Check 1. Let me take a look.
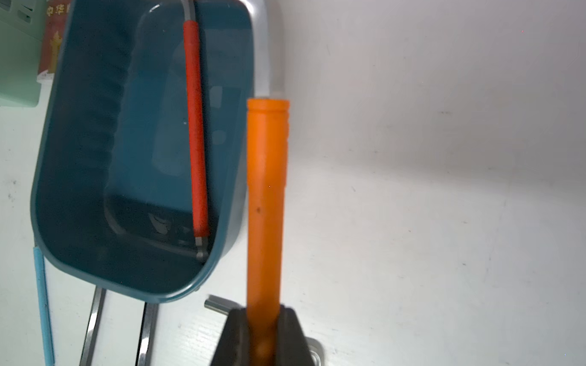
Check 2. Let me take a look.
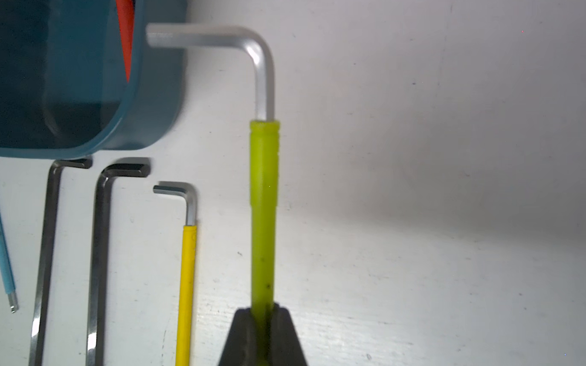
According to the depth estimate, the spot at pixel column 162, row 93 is 6.8 inches from the camera.
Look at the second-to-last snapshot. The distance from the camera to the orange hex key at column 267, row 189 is 3.1 inches.
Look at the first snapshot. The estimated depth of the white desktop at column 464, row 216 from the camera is 8.5 inches.
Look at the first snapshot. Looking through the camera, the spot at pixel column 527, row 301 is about 8.3 inches away.
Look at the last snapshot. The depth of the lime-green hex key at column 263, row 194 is 3.3 inches.
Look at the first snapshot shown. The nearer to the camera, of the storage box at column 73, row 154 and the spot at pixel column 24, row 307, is the storage box at column 73, row 154.
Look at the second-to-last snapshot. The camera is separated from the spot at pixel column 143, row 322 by 9.6 inches.
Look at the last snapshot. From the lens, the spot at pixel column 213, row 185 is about 8.0 inches away.
